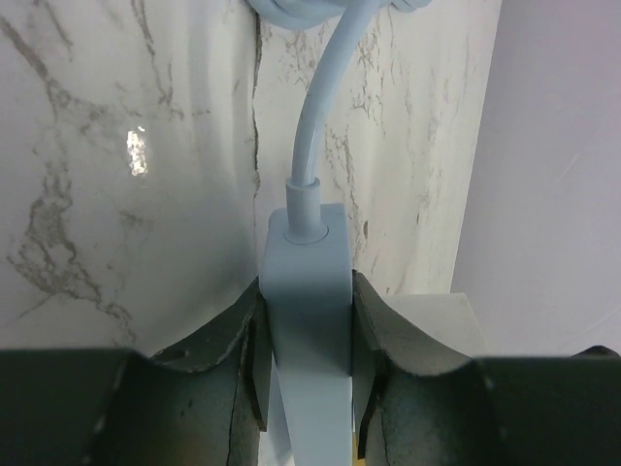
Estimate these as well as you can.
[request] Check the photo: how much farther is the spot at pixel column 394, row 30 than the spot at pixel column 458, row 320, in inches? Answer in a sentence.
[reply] The spot at pixel column 394, row 30 sits deeper in the scene than the spot at pixel column 458, row 320, by 2.4 in.
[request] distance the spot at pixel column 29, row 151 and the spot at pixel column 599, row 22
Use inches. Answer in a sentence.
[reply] The estimated distance from the spot at pixel column 599, row 22 to the spot at pixel column 29, row 151 is 26.8 in.
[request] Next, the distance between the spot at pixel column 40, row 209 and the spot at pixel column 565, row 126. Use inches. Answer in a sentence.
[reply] The distance from the spot at pixel column 40, row 209 to the spot at pixel column 565, row 126 is 26.3 in.
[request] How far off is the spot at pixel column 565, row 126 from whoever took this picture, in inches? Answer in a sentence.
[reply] The depth of the spot at pixel column 565, row 126 is 22.3 in.
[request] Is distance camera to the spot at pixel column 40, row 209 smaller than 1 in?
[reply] no
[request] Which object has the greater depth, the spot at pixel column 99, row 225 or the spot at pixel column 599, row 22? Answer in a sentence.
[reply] Of the pair the spot at pixel column 99, row 225 and the spot at pixel column 599, row 22, the one farther out is the spot at pixel column 599, row 22.
